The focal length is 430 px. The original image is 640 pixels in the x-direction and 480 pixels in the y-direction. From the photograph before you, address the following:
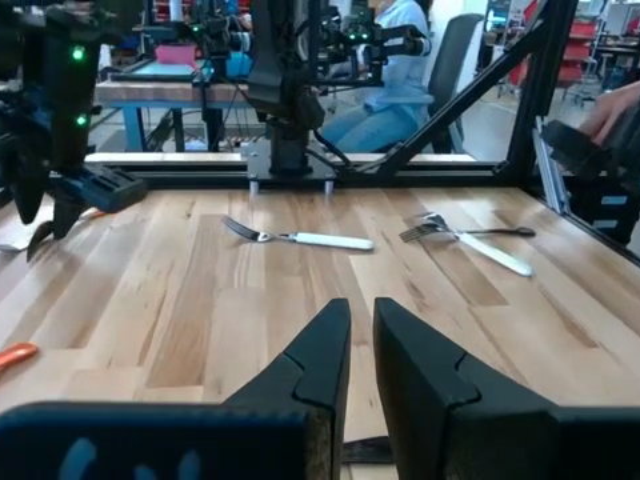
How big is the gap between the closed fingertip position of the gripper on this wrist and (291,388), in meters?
0.05

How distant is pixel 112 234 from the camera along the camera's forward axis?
49.0cm

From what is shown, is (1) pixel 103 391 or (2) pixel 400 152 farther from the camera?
(2) pixel 400 152

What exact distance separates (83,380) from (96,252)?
0.19 meters

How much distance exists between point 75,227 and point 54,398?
27.3cm

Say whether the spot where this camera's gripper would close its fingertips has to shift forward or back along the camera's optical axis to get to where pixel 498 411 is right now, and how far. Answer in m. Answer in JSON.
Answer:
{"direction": "back", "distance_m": 0.054}

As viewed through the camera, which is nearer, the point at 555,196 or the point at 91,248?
the point at 91,248

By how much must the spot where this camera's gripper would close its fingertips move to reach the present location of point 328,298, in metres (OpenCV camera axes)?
(-0.004, 0.033, 0.283)

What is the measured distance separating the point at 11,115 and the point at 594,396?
0.50 meters

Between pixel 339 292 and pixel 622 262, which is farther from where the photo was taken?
pixel 622 262

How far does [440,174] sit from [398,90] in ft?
4.16

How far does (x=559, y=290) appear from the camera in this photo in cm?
41.6

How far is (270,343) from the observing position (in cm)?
33.5

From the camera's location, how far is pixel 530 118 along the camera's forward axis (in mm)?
636

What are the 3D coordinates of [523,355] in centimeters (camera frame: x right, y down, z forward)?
(15.8, 9.0, 33.1)

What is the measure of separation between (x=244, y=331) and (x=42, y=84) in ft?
0.86

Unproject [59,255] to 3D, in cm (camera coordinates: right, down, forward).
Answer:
(-26.6, 1.6, 44.2)

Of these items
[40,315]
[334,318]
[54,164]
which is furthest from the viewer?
[54,164]

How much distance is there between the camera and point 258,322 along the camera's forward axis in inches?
14.10

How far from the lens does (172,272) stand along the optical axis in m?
0.42

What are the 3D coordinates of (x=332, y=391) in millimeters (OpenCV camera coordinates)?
(2, 22, 61)

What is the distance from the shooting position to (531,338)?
350mm

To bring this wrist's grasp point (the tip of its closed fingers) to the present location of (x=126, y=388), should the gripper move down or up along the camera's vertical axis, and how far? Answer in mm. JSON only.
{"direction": "down", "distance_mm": 79}

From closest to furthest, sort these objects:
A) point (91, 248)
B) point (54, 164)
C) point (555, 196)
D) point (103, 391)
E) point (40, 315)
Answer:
point (103, 391) → point (40, 315) → point (54, 164) → point (91, 248) → point (555, 196)

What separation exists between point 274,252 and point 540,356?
0.887 feet

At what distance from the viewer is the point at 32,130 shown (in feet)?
1.20

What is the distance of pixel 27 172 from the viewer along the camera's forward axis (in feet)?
1.23
